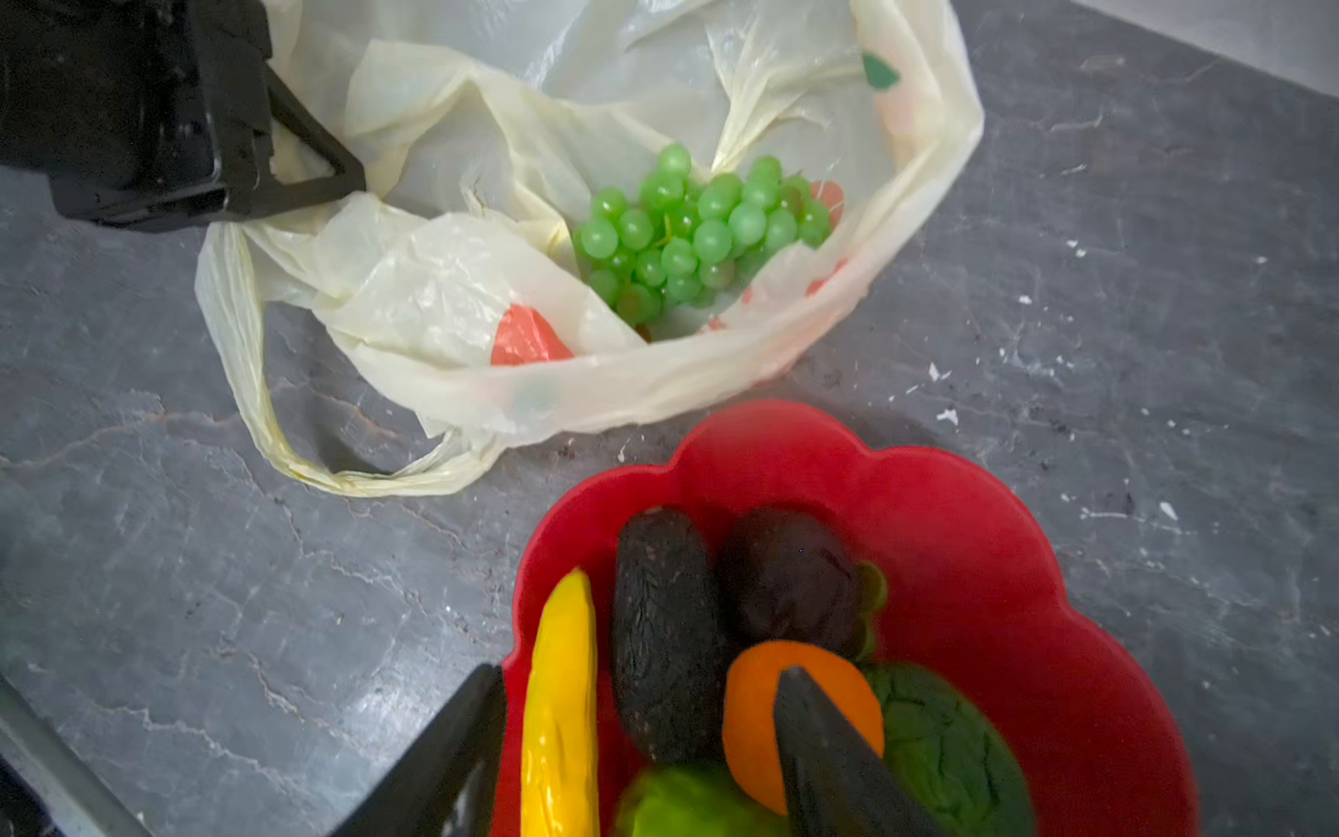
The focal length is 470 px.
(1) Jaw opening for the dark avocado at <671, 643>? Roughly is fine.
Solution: 43 millimetres
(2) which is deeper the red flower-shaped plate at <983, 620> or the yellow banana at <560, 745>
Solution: the red flower-shaped plate
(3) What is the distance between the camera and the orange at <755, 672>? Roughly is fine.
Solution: 158 millimetres
